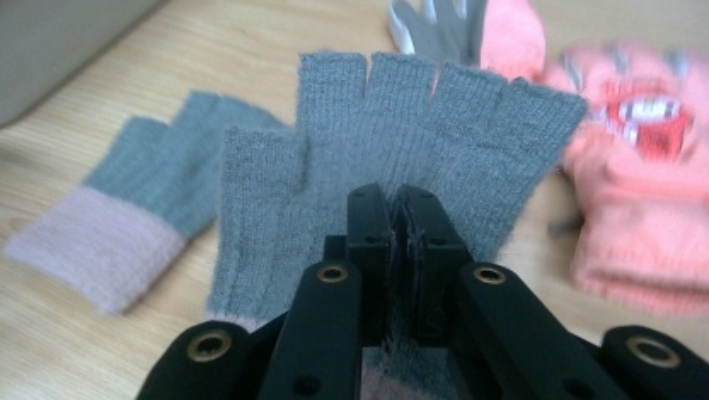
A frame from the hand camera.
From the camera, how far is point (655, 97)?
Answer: About 20.8 cm
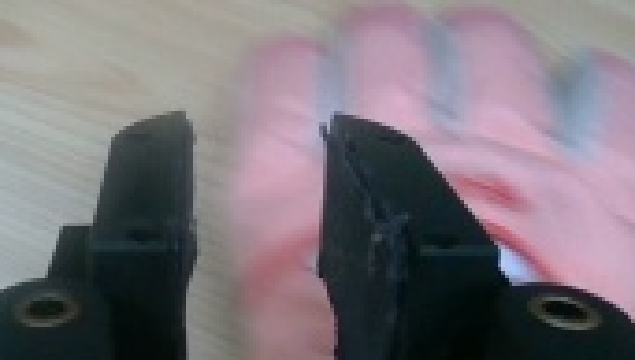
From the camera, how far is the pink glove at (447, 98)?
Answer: About 20.3 cm
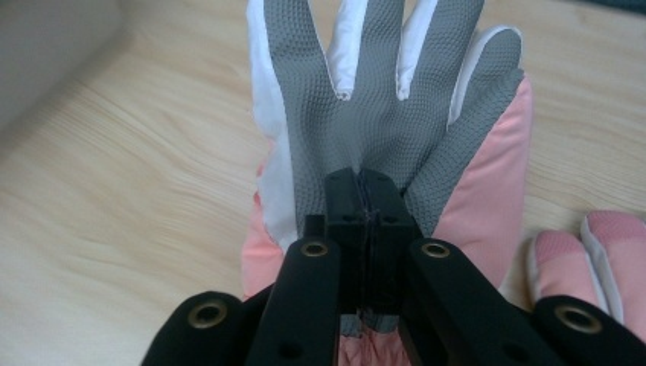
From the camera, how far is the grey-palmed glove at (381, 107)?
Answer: About 12.6 cm
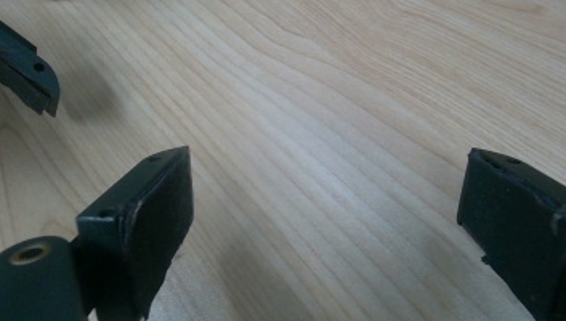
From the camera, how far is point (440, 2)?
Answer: About 17.2 cm
